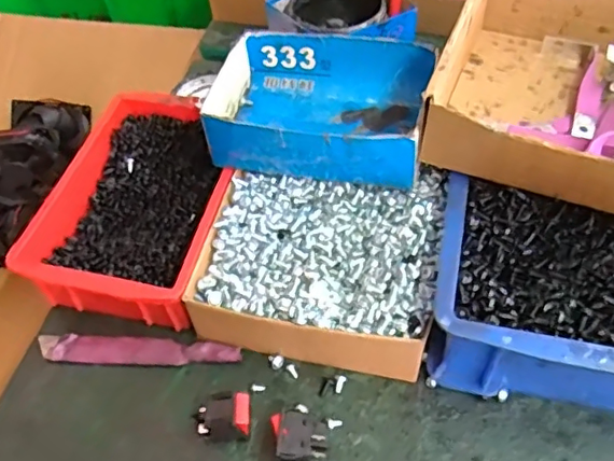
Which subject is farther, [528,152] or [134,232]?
[134,232]

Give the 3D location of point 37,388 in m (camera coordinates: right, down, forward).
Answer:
(-0.187, 0.109, 0.421)

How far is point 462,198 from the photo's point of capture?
0.407 metres

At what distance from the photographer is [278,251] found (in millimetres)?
433

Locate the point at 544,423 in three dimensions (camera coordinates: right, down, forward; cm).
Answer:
(15.3, 12.5, 39.4)

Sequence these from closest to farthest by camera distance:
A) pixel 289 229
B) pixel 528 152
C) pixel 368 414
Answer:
pixel 528 152
pixel 368 414
pixel 289 229

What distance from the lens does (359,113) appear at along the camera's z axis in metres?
0.491

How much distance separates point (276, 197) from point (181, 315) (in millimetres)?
111

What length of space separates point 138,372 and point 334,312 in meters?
0.147

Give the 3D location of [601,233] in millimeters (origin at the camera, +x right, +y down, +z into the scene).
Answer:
(195, 2, 403)

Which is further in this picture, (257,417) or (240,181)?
(240,181)

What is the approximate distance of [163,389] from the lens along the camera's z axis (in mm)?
419

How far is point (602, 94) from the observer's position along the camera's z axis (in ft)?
1.468

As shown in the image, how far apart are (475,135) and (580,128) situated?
0.324 feet

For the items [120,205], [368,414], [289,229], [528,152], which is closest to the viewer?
[528,152]

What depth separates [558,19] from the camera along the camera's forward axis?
1.580 ft

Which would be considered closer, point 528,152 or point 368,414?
point 528,152

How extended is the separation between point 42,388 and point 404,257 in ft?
0.867

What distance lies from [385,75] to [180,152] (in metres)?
0.183

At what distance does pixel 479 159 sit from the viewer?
0.384 metres

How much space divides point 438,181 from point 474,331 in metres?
0.135

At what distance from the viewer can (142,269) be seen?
0.450 m

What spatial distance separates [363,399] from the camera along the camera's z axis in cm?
40.9
